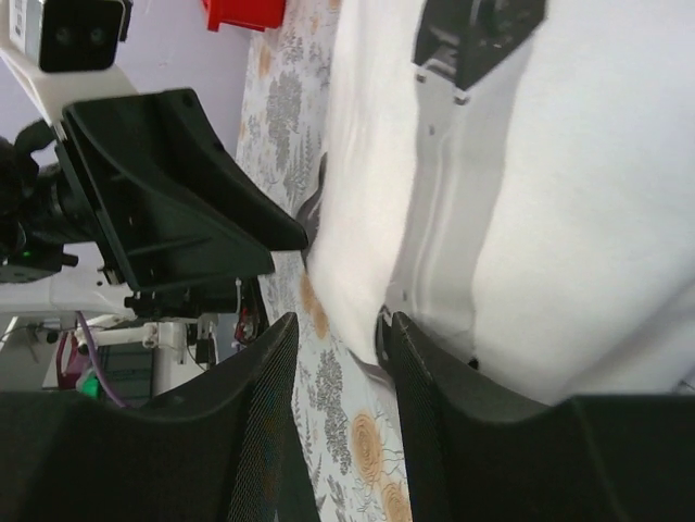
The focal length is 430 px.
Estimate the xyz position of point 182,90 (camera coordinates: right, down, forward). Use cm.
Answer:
(-9.6, -10.2, 24.8)

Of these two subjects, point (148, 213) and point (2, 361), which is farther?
point (2, 361)

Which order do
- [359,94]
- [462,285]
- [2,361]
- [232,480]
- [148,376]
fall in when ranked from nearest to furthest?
[232,480], [462,285], [359,94], [2,361], [148,376]

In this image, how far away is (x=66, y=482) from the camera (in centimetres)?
3.3

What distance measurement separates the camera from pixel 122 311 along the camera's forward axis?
1.667 ft

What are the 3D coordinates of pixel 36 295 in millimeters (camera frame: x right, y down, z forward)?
(-352, 33, 477)

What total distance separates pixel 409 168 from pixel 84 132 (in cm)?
15.6

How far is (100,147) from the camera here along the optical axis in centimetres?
20.0

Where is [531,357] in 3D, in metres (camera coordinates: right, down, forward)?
(0.049, 0.024, 0.113)

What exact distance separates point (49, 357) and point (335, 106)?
1.153 metres

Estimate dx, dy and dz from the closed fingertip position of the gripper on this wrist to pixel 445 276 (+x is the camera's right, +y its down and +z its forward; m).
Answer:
(0.033, -0.016, -0.010)

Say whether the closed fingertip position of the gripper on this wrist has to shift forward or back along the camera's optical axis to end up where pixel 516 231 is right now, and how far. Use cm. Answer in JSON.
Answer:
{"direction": "back", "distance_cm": 3.3}

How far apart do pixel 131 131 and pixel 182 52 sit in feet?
1.780

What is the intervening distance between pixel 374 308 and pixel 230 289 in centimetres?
43.4

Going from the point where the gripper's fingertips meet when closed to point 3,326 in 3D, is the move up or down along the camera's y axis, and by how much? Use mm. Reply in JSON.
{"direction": "down", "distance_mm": 114}

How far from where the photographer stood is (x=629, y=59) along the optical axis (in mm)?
89

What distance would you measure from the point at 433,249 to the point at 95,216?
182mm

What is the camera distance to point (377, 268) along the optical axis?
0.172m

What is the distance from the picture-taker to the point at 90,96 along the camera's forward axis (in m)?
0.227

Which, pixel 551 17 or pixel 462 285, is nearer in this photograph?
pixel 551 17

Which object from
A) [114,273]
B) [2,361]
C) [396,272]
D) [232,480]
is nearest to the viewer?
[232,480]

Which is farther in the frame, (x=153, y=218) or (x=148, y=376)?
(x=148, y=376)

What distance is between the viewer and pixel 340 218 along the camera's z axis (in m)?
0.208

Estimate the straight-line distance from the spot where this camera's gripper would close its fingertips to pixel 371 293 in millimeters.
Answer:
29

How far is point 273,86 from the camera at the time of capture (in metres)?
0.496

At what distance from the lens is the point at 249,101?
638mm

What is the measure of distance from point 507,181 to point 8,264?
32.8cm
